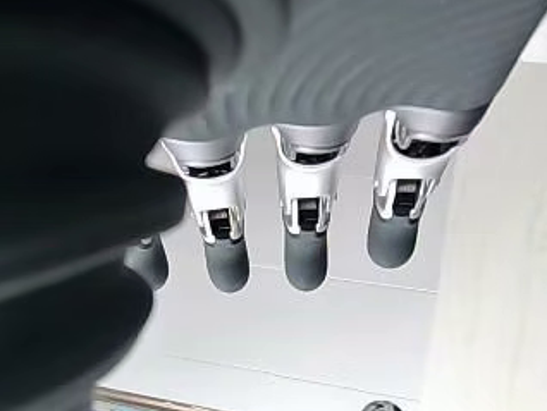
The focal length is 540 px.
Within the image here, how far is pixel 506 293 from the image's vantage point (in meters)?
0.589

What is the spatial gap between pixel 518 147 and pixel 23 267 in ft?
2.344

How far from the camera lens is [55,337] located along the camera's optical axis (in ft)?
0.195

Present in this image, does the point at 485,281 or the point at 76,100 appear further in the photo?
the point at 485,281

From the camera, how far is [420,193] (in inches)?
6.05

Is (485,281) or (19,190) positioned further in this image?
(485,281)

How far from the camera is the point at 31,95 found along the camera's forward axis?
0.053m

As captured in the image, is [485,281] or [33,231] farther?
[485,281]

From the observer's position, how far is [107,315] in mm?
66

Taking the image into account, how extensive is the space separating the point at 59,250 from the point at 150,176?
1.7 centimetres

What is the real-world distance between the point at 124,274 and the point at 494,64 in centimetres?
6.6

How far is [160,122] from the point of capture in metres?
0.069

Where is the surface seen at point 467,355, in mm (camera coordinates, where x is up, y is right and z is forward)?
(-179, 231, 640)

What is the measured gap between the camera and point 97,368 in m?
0.064

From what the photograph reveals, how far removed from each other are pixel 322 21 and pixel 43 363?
0.056 metres

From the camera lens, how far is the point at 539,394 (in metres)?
0.454

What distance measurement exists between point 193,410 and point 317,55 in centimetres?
26.8

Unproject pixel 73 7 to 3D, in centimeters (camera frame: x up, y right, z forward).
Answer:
(1.9, -1.9, 5.3)

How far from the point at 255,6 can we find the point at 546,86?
66.4 cm

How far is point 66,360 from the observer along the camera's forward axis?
6.0cm

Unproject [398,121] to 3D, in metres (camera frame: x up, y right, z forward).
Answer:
(0.017, 0.026, 0.117)
